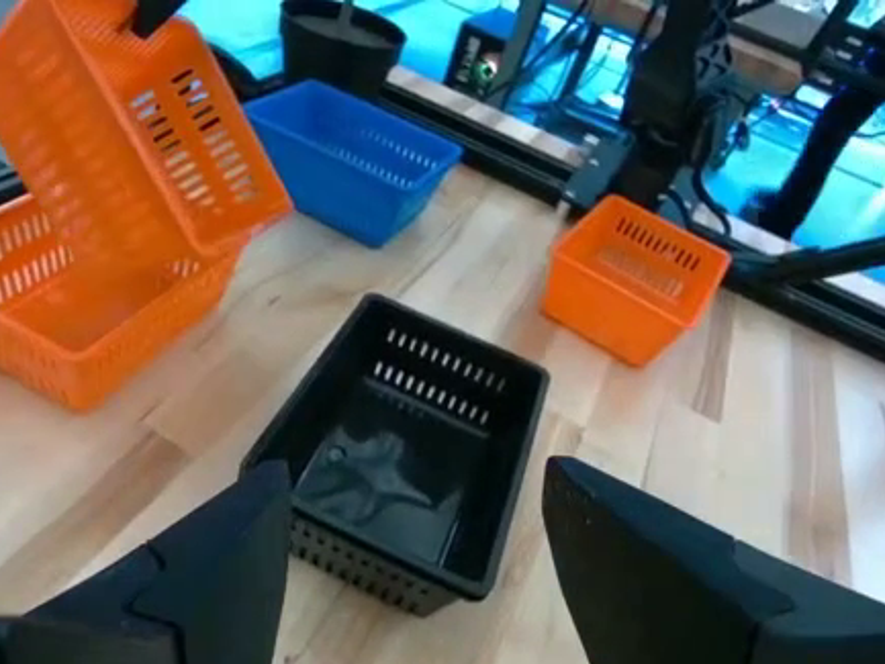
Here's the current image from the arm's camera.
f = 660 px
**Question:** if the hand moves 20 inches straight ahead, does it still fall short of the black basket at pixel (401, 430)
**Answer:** No.

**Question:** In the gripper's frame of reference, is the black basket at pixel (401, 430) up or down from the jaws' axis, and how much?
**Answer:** 4.1 inches down.

